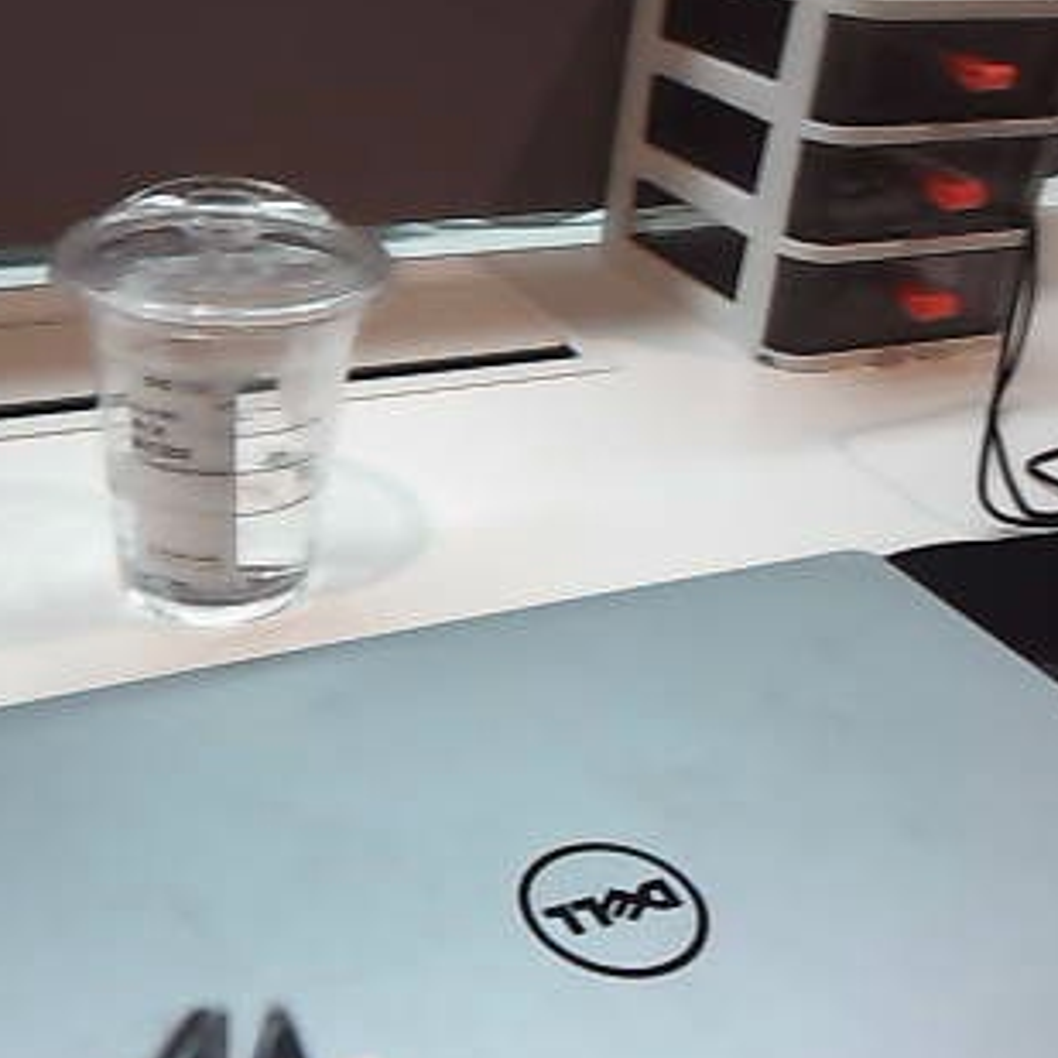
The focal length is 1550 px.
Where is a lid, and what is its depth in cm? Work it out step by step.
Pixel: (200, 248)
Edge pixels: (56, 251), (381, 251)
Apparent span = 381 - 56 = 325 px
True span: about 9.1 cm
Depth = focal length * true span / apparent span = 1550 * 9.1 / 325 = 43.4 cm
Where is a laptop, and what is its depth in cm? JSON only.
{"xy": [748, 922], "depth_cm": 32.8}
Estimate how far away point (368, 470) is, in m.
0.557
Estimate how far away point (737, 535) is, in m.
0.532
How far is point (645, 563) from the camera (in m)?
0.510
